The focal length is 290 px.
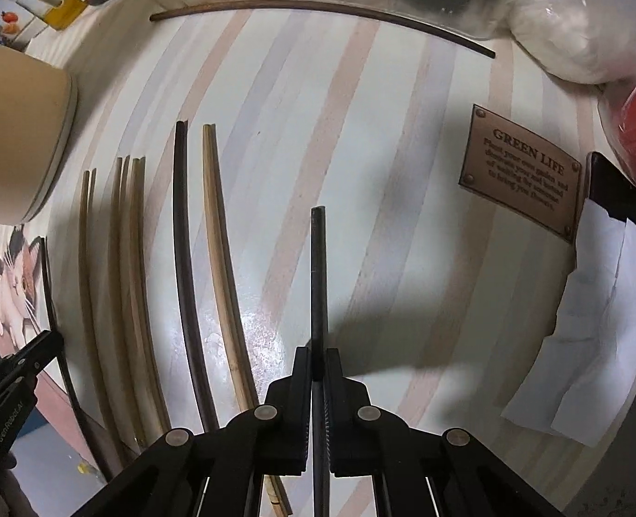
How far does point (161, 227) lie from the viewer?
0.470ft

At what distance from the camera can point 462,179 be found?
0.124 meters

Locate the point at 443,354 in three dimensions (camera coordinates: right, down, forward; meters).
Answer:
(0.061, 0.046, 0.125)

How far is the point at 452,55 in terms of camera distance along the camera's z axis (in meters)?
0.123

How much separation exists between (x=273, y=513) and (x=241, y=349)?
0.407ft

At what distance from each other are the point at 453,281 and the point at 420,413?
7.0cm

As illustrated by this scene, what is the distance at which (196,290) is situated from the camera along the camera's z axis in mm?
141

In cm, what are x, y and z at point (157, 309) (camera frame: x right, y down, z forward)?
(-9.1, 2.8, 14.4)

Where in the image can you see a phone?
[617,195]

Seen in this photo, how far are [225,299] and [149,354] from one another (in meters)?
0.065

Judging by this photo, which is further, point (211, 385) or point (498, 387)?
point (211, 385)

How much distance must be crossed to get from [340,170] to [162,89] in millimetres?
131

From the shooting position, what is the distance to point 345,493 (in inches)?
4.89

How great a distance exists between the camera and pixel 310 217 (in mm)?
134

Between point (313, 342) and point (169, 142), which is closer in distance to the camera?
point (313, 342)

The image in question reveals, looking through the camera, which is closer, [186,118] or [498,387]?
[498,387]

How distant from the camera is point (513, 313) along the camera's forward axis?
119 mm

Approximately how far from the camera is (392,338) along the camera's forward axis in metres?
0.128
